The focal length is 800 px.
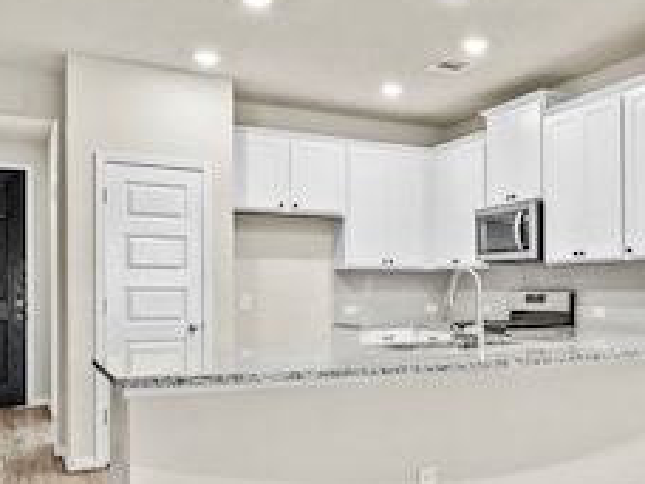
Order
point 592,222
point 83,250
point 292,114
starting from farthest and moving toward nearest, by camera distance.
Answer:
point 292,114
point 83,250
point 592,222

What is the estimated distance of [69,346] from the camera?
5.57 m

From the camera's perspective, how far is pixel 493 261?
5.81 metres

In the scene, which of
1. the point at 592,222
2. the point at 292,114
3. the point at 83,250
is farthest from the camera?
the point at 292,114

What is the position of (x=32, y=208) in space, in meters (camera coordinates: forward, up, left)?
(8.71, 0.29, 2.66)

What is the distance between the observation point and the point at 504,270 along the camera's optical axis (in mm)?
6449

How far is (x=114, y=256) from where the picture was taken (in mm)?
5637

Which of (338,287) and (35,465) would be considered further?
(338,287)

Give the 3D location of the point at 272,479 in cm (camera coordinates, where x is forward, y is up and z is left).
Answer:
(305, -88, 16)

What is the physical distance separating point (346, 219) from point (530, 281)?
157 centimetres

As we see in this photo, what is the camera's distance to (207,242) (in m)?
5.85

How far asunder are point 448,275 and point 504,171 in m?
1.77

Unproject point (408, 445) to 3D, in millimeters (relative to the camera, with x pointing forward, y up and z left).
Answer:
(3270, -839, -365)

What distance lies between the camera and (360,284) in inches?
277

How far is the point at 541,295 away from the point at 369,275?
1.81 meters

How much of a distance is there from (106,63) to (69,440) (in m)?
2.44

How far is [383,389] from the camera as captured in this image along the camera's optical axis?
10.5 feet

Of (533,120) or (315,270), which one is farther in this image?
(315,270)

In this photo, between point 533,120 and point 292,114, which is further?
point 292,114

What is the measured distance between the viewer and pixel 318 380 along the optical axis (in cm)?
290

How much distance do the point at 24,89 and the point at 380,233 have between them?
8.70 feet

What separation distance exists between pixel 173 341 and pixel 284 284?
1.25 metres

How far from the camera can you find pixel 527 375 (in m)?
3.51
